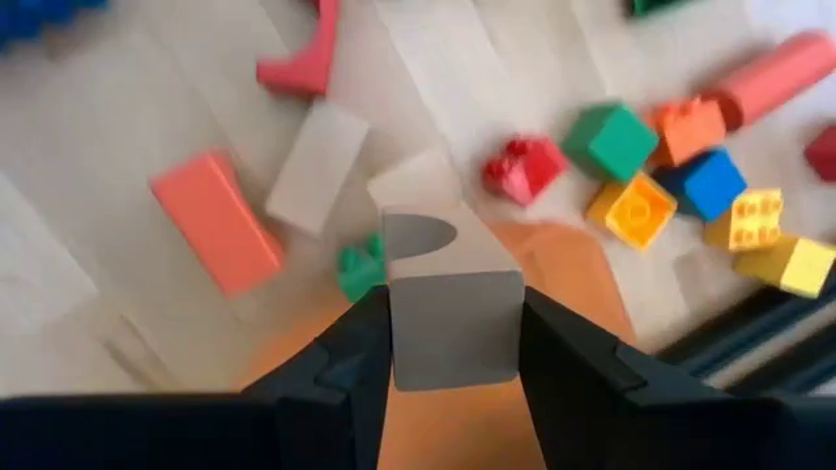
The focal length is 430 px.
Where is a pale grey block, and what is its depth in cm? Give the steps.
Location: (457, 285)
Edges: (391, 299), (524, 289)
Span in the image = √((524 − 391)² + (299 − 289)²) = 133 px
True span ≈ 2.9 cm
Depth = focal length × true span / span in the image = 430 × 2.9 / 133 = 9.4 cm
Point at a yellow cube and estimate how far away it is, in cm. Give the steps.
Location: (790, 265)
Edges: (777, 286), (793, 236)
Span in the image = √((793 − 777)² + (286 − 236)²) = 52 px
True span ≈ 3.1 cm
Depth = focal length × true span / span in the image = 430 × 3.1 / 52 = 25.6 cm
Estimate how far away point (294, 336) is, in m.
0.236
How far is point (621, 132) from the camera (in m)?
0.210
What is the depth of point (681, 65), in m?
0.239
